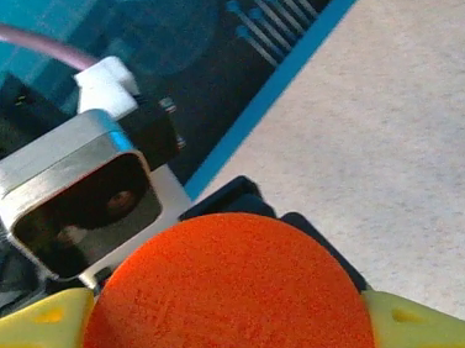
**What's the camera depth reading for the orange cap at x=228, y=327? Use inches. Leave out the unit.**
3.0

